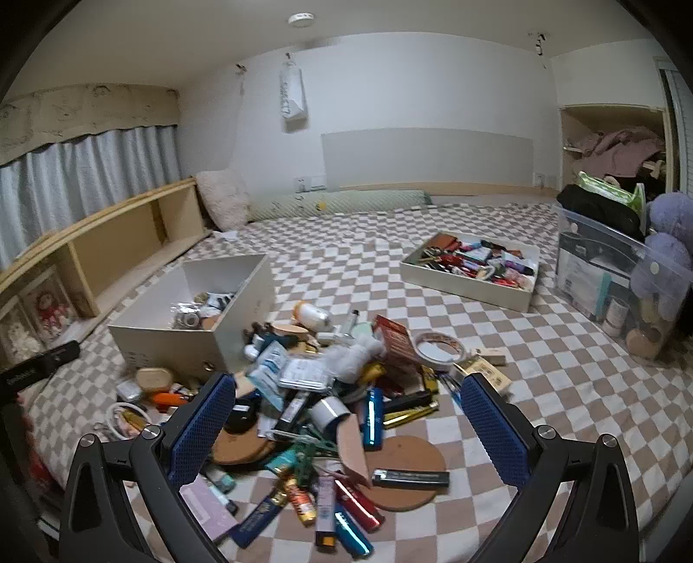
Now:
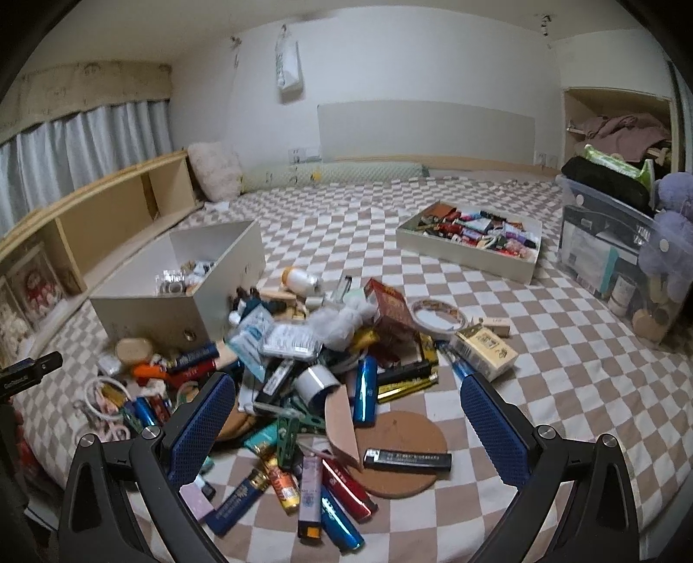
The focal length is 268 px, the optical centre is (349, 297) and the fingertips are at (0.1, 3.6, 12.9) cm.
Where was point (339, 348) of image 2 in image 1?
[349, 381]
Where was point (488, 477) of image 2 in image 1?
[483, 491]
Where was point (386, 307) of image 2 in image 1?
[391, 343]
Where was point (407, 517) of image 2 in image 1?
[410, 527]
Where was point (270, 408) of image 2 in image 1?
[288, 434]
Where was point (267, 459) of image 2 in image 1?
[286, 479]
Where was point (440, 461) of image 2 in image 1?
[439, 479]
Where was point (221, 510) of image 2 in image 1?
[245, 525]
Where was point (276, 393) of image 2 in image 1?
[293, 421]
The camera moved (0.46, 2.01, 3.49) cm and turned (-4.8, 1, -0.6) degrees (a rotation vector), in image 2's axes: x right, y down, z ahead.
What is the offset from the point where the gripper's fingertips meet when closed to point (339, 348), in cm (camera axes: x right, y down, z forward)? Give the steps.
Match in image 1: (349, 381)
Lens distortion: small
Without the rotation = (349, 381) rotated by (4.8, -1, 0.6) degrees = (344, 357)
Disparity in y = 357 − 348 = 9 px, too small to triangulate
Estimated depth ≈ 29.7 cm
Right of the camera = (x − centre x) × depth / focal length = (339 − 349) × 29.7 / 268 = -1.1 cm
Down from the camera = (y − centre y) × depth / focal length = (348 − 297) × 29.7 / 268 = 5.7 cm
From the fingertips = (right, down, depth) − fingertips = (-1.1, 5.7, 29.7) − (0.1, 3.6, 12.9) = (-1.2, 2.1, 16.8) cm
If I closed now, would that point be between the fingertips? no
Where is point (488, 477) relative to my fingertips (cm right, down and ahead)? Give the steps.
Match in image 1: (483, 491)
Lens distortion: too large to triangulate
Estimated depth ≈ 17.9 cm
Right of the camera ≈ 12.8 cm
Down from the camera ≈ 16.5 cm
From the fingertips = (right, down, depth) − fingertips = (12.8, 16.5, 17.9) − (0.1, 3.6, 12.9) = (12.7, 12.9, 5.0) cm
If I closed now, would that point be between the fingertips? no
